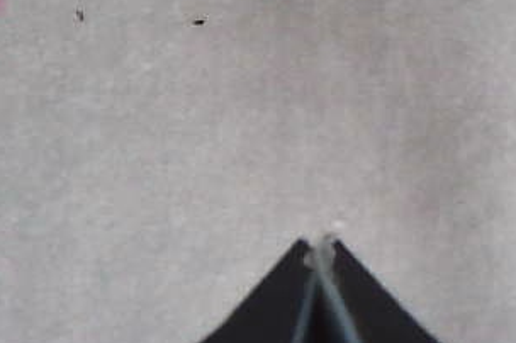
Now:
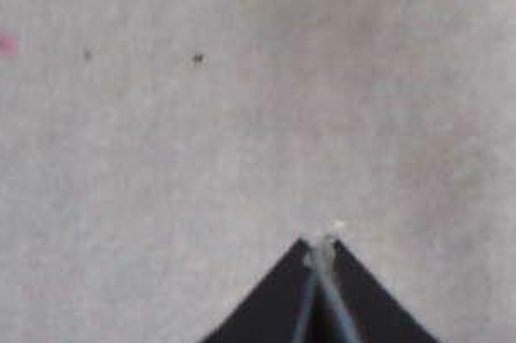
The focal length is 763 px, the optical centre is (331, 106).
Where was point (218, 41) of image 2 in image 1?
[220, 3]
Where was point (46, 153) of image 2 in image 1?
[36, 120]
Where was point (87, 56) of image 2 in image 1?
[80, 17]
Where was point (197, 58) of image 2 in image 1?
[198, 22]
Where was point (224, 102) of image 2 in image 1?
[225, 70]
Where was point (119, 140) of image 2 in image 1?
[114, 107]
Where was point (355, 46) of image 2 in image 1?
[363, 13]
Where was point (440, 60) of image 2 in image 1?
[451, 30]
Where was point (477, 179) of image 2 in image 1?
[484, 156]
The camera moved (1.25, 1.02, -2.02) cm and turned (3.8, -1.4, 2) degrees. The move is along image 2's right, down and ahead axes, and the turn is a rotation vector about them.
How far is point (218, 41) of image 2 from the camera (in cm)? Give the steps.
In image 1: (220, 3)
Lens distortion: small
Corrected for the turn = (220, 3) rotated by (-3.8, 1.4, -2) degrees = (237, 58)
Shift in x = 237 - 218 = 19 px
Pixels from centre = 237 - 331 = -94 px
Depth = (focal length * move right - pixels from centre * move ahead) / shift = (763 * 1.25 - (-94) * (-2.02)) / 19 = (953.75 - 189.88) / 19 = 763.87 / 19 = 40.2 cm
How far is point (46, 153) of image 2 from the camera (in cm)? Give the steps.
In image 1: (36, 120)
Lens distortion: small
Corrected for the turn = (36, 120) rotated by (-3.8, 1.4, -2) degrees = (58, 180)
Shift in y = 180 - 153 = 27 px
Pixels from centre = 180 - 106 = 74 px
Depth = (focal length * move down - pixels from centre * move ahead) / shift = (763 * 1.02 - 74 * (-2.02)) / 27 = (778.26 - (-149.48)) / 27 = 927.74 / 27 = 34.4 cm
